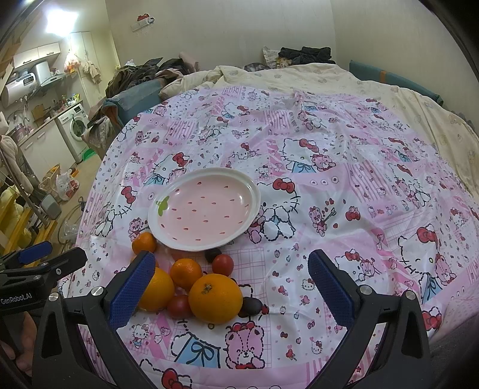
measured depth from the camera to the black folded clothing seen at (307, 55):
1078 millimetres
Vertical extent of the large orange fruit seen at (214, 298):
45 millimetres
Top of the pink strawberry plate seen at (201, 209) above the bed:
18 millimetres
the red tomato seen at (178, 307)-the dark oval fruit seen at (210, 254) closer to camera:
the red tomato
